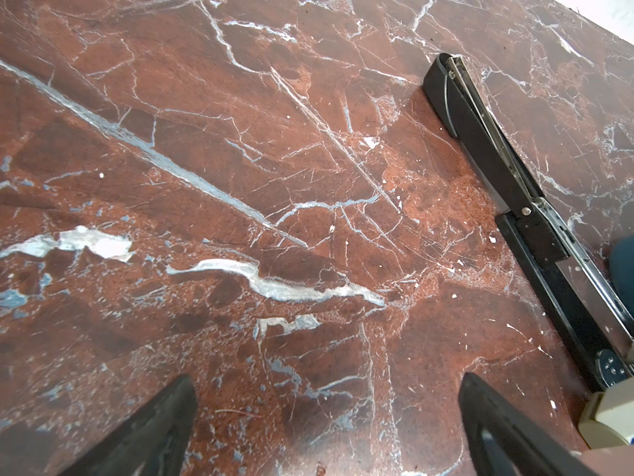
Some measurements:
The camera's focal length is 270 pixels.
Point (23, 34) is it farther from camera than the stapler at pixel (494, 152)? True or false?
false

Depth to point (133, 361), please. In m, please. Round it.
Roughly 0.13 meters.

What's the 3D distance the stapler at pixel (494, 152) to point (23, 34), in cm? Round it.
About 32 centimeters, straight-line.

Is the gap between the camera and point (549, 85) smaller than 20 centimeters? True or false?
false

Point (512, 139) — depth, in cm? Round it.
Point (512, 139) sits about 26 centimeters away.

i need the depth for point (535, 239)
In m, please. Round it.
0.21 meters from the camera.

